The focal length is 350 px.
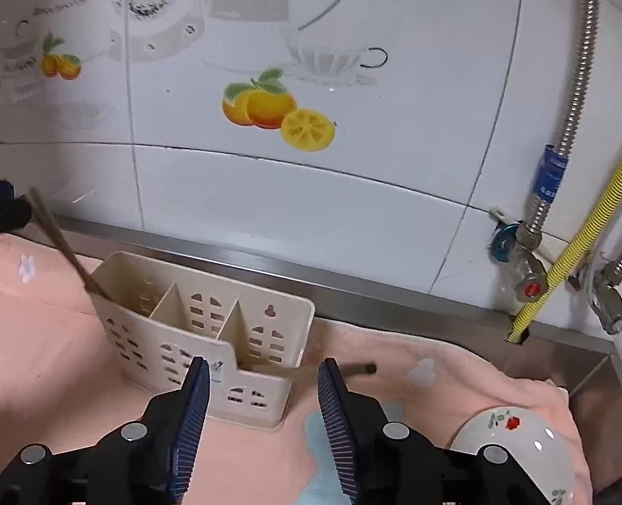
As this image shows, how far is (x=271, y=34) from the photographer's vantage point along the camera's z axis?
23.5 centimetres

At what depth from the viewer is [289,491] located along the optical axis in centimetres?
27.1

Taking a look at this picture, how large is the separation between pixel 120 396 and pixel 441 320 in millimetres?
357

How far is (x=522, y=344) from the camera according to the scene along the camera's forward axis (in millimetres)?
338

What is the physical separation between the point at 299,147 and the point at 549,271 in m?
0.28

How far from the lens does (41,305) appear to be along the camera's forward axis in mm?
380

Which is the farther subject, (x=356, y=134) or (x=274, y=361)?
(x=274, y=361)

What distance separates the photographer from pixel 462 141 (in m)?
0.26

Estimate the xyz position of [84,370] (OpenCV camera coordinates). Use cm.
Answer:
(-26.2, 13.6, 32.3)

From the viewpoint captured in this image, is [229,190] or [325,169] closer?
[325,169]

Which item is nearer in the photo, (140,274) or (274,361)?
(140,274)

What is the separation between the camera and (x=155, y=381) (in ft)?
1.00

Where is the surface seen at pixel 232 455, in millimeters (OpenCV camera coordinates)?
(-72, 198, 290)

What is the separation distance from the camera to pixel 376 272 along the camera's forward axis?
0.35 meters

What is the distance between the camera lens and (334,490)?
0.28 meters

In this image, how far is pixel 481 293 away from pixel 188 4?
1.298 feet

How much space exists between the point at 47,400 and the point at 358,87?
44.6 cm

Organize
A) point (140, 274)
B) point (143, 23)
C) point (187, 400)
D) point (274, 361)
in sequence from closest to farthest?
point (187, 400), point (143, 23), point (140, 274), point (274, 361)

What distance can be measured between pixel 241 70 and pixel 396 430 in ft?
0.91

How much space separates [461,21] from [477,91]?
0.193 feet

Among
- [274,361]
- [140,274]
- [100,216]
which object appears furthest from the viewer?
[100,216]

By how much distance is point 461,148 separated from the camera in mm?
266

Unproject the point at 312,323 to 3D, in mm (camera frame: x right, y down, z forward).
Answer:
(3, 74, 357)
